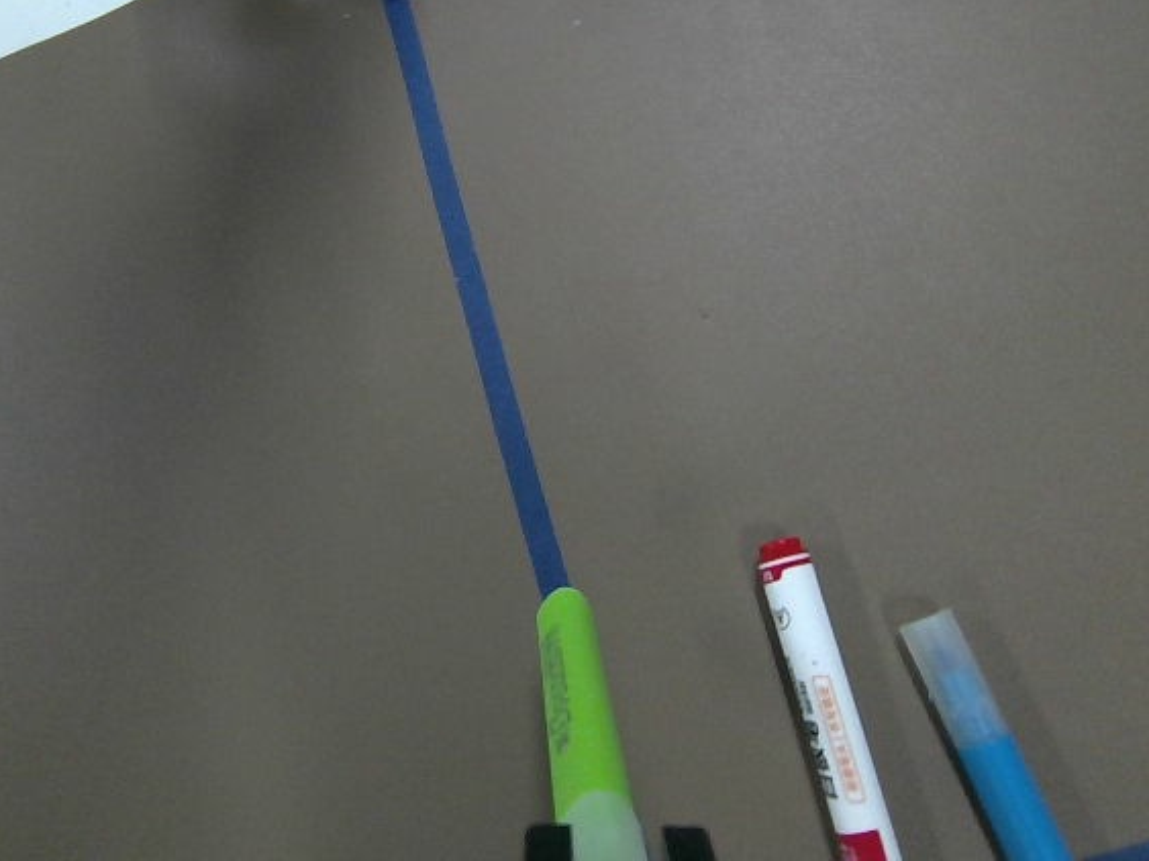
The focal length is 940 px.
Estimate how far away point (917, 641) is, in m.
0.27
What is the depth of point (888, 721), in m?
0.27
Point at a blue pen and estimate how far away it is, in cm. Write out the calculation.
Pixel: (998, 768)
Edges: (959, 756), (1009, 732)
Apparent size = √((1009 − 959)² + (756 − 732)²) = 55 px
Physical size ≈ 1.5 cm
Depth = focal length × physical size / apparent size = 940 × 1.5 / 55 = 25.6 cm
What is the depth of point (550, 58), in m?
0.36
